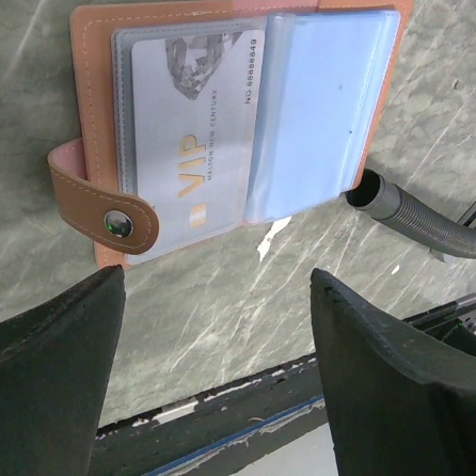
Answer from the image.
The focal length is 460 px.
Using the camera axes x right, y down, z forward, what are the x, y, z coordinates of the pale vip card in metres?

(-0.013, -0.052, 0.161)

